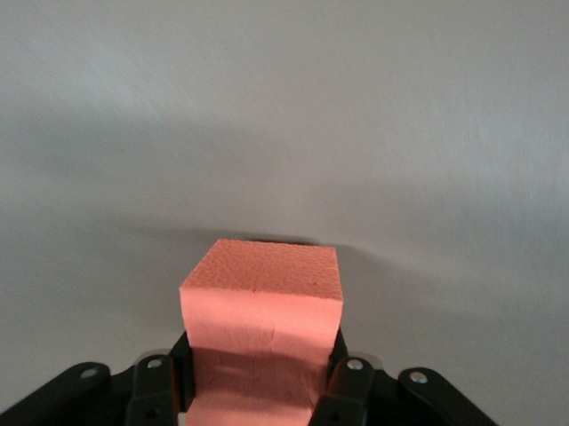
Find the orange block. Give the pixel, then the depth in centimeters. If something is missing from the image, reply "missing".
(263, 306), 12.0 cm

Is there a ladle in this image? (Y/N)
N

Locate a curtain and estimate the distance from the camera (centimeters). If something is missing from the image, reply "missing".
missing

